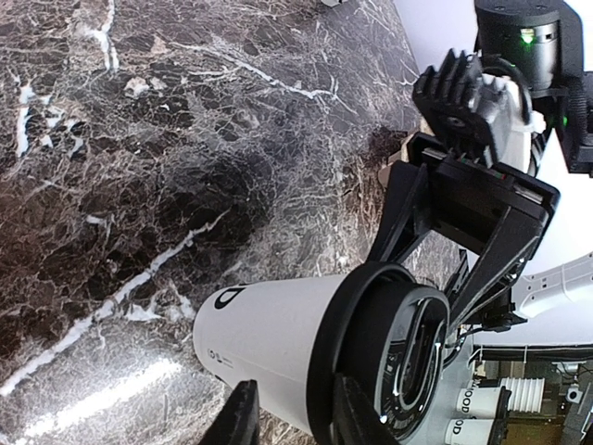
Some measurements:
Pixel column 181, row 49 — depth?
about 18.6cm

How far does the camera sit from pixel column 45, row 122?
about 12.3cm

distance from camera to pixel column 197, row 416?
about 16.9cm

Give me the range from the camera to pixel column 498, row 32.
about 13.2cm

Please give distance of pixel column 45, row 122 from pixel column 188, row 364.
about 15.7cm

